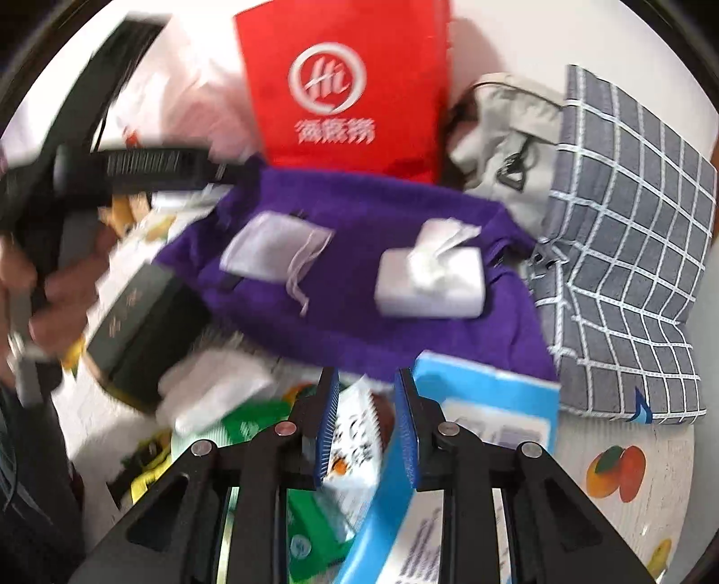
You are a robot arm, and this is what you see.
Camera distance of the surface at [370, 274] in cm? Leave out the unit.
25.0
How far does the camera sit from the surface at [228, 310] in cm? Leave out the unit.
20.3
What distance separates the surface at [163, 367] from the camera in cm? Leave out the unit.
18.6
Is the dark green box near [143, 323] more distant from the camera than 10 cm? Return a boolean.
true
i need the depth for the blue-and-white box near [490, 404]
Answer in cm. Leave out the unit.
12.3
